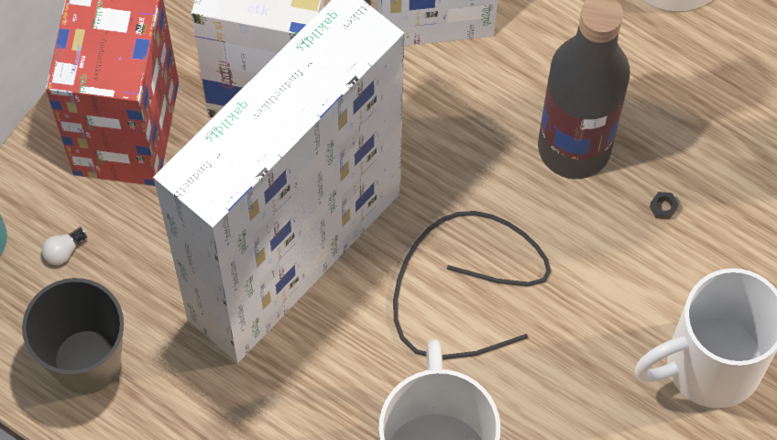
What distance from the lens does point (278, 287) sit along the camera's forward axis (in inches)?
65.49

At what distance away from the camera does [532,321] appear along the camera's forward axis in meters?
1.727

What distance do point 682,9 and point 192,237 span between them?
1.718 feet

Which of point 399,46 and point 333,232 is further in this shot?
point 333,232

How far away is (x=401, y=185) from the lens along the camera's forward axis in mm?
1770

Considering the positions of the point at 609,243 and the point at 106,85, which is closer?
the point at 106,85

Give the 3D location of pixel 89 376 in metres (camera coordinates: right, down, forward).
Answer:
(-0.222, 0.116, 1.640)

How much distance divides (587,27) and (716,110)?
266 mm

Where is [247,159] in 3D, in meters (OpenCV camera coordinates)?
(-0.093, -0.040, 1.466)

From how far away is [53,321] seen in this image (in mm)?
1682

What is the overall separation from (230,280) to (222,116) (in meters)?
0.137

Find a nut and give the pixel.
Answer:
[669,200]

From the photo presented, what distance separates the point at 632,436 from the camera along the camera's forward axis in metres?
1.693

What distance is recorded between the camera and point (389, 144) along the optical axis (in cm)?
165.1

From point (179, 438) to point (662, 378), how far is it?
372mm

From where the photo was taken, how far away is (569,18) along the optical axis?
1.827 meters

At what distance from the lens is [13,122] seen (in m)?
2.537

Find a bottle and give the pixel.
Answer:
(585,94)
